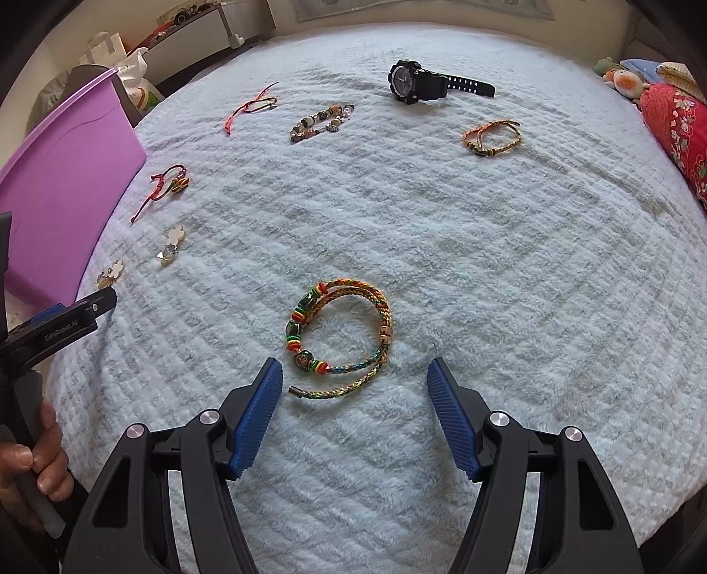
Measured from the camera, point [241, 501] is 4 in away.
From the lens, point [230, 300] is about 6 in away.
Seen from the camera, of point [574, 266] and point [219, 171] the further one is point [219, 171].
